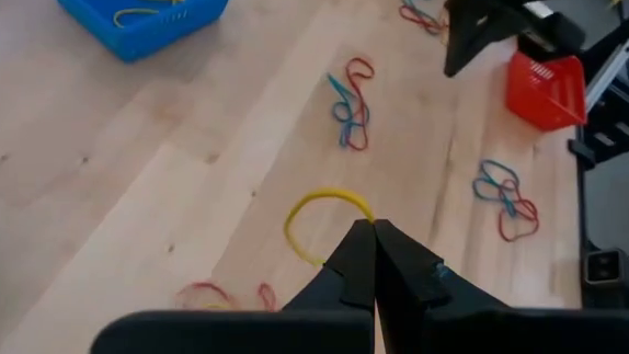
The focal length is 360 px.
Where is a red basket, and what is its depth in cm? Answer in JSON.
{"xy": [545, 98], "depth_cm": 50.4}
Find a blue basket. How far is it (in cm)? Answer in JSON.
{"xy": [130, 41], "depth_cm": 30.1}
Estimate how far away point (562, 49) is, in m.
0.345
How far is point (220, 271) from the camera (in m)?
0.292
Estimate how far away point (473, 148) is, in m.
0.481
